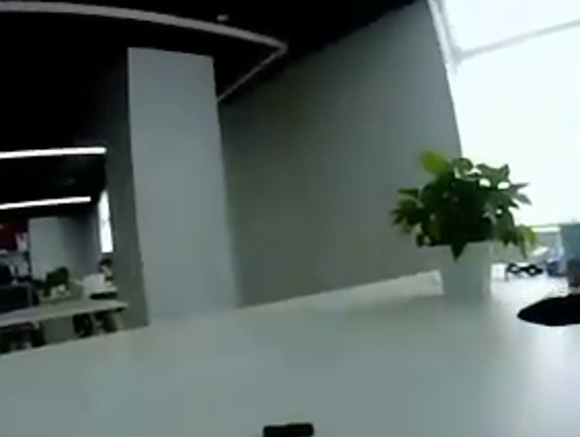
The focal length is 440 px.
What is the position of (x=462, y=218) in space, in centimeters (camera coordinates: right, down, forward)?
(40.0, -0.9, 96.0)

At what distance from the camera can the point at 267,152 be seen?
3.760 m

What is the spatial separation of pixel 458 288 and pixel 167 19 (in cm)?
267.3

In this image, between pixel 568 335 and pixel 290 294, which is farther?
pixel 290 294

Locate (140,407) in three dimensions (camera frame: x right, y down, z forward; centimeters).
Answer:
(-16.6, 20.4, 42.7)

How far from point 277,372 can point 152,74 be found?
9.075 ft

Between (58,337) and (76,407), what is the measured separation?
448.7 cm

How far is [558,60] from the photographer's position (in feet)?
6.644

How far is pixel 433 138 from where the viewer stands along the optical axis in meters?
2.617

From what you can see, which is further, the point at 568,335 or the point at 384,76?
the point at 384,76

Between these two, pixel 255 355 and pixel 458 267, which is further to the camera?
pixel 458 267

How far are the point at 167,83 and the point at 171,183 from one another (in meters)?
0.734

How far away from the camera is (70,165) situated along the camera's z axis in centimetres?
486.4

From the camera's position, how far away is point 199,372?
56.6 cm

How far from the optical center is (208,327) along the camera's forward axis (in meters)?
0.981

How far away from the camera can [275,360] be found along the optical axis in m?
0.593

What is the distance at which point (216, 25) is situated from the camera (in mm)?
2943
